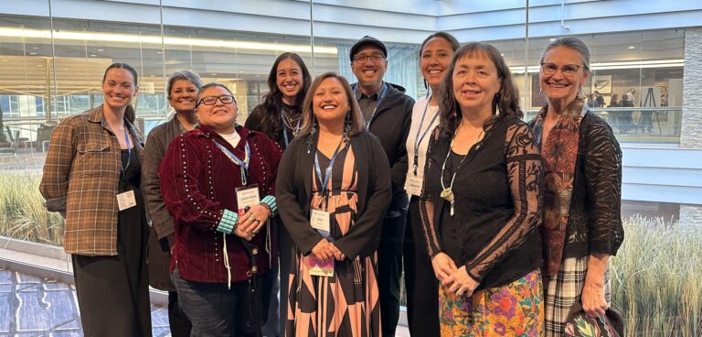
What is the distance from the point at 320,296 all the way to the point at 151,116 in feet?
10.9

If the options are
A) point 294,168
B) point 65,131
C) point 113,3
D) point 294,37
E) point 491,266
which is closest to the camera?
point 491,266

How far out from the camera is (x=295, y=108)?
8.66ft

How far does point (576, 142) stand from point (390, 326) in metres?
1.36

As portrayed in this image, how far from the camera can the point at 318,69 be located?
376cm

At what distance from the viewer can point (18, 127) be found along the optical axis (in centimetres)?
538

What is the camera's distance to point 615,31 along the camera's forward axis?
2.72 m

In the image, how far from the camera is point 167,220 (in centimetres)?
236

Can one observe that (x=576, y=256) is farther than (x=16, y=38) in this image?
No

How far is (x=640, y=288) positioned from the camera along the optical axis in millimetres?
2863

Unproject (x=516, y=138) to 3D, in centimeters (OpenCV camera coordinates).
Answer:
(55, -10, 159)

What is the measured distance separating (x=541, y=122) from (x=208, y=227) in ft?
4.67

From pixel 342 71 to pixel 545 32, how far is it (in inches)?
58.1

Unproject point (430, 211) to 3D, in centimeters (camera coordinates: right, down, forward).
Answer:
(30, 16, 180)

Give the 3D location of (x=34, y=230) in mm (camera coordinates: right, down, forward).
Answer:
(-3577, 697, 5414)

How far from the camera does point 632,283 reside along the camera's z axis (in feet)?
9.44

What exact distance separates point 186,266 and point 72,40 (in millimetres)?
3869

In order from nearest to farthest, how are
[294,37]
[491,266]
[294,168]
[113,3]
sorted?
[491,266], [294,168], [294,37], [113,3]

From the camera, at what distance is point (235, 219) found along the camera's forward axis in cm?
205

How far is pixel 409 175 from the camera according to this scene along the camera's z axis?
2.24 m

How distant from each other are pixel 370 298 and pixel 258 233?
0.58 m

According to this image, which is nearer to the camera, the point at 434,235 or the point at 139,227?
the point at 434,235

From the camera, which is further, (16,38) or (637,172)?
(16,38)
